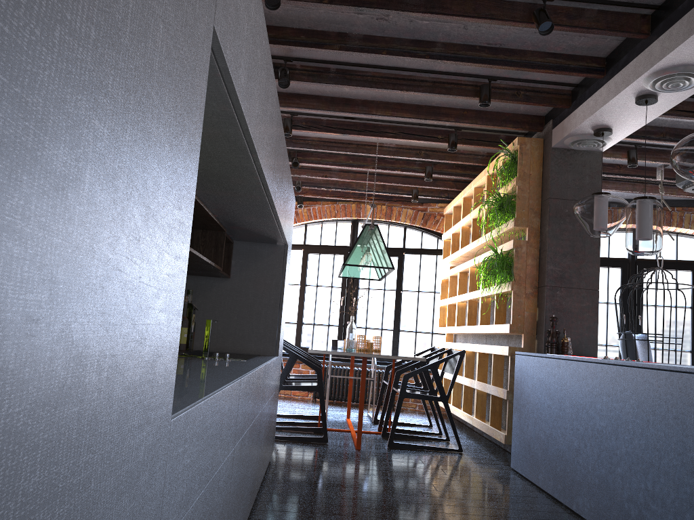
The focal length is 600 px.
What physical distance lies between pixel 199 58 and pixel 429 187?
235 inches

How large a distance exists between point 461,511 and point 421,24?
275 centimetres

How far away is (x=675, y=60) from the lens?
3132 mm

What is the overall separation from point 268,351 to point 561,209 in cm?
245

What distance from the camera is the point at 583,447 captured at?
3.20m

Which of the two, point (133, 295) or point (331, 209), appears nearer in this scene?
point (133, 295)

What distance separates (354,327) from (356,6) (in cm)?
285

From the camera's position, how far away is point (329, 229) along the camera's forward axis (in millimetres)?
45623

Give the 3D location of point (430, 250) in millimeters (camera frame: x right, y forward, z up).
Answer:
(1078, 7803, 178)

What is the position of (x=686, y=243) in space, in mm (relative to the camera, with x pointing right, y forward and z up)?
(22815, 40424, 1379)

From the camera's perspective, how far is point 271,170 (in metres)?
2.41

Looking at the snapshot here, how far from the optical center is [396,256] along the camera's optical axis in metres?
7.90

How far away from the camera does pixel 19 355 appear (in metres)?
0.48

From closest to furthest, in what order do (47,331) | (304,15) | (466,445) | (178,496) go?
(47,331) < (178,496) < (304,15) < (466,445)

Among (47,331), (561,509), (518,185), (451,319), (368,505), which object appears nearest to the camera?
(47,331)

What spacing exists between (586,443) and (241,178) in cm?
228

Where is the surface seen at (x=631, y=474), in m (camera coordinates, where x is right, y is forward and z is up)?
(1.28, 2.70, -0.95)

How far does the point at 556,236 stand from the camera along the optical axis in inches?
178

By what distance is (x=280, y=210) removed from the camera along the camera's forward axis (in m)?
3.06

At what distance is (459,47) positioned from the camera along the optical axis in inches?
148

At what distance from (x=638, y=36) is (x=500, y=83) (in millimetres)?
1118

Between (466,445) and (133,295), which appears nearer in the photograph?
(133,295)

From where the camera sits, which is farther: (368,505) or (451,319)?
(451,319)
